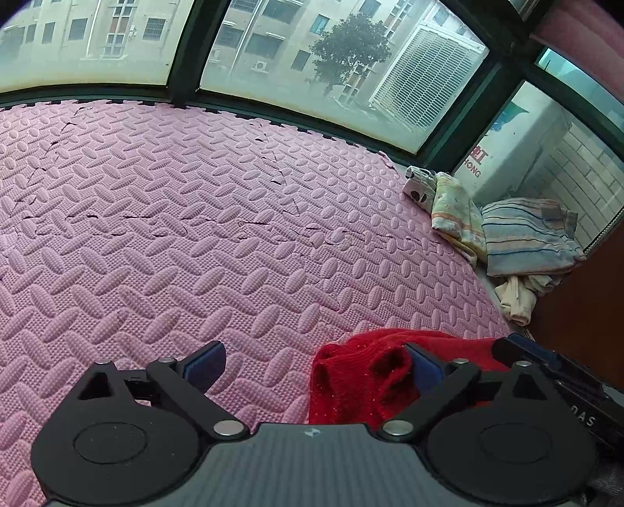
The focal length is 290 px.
**Question:** In three-dimensional space, how far apart are the red knit garment at [363, 374] and pixel [383, 76]?
**Answer:** around 0.594m

**Question:** In three-dimensional space, how far apart are the pink foam mat at [195, 234] and pixel [435, 364]?
**Answer:** around 0.208m

**Question:** In three-dimensional space, how far apart are pixel [282, 488] and pixel [451, 132]?
**Answer:** around 0.761m

**Question:** In three-dimensional space, how far apart are pixel [289, 279] and pixel [186, 268]?
**Answer:** around 0.086m

**Question:** Is the distance from the camera to pixel [451, 132] smaller than the distance from the camera to the red knit garment at [363, 374]?
**Answer:** nope

